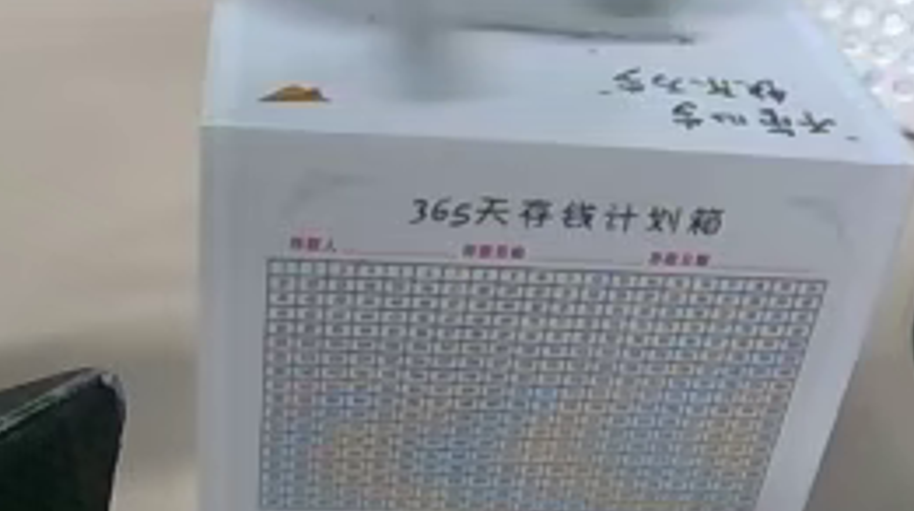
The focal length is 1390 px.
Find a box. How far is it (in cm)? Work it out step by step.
Location: (534, 334)
Edge pixels: (196, 263), (886, 273)
Size in pixels = sqrt((886 - 196)^2 + (273 - 263)^2) = 690 px
True size ≈ 16.1 cm
Distance = focal length * true size / size in pixels = 1390 * 16.1 / 690 = 32.4 cm
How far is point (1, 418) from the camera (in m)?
0.085
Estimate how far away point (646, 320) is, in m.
0.326
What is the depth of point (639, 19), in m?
0.361
